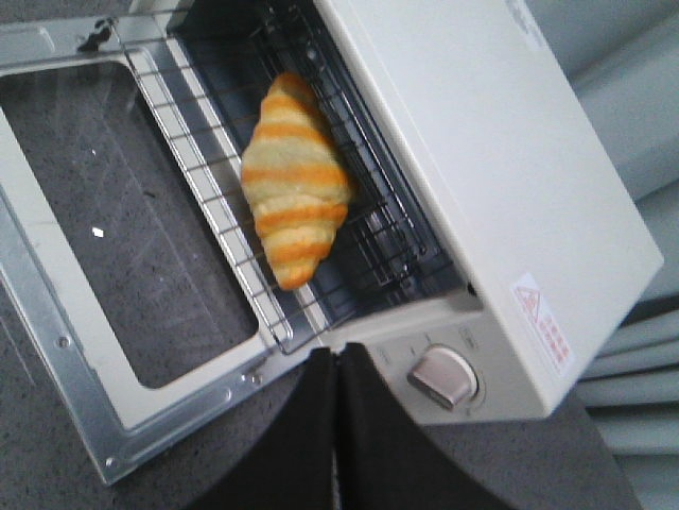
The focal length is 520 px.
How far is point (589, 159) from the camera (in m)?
0.384
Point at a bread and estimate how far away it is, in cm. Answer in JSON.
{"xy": [298, 188], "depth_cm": 32.0}
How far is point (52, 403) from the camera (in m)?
0.309
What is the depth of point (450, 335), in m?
0.289
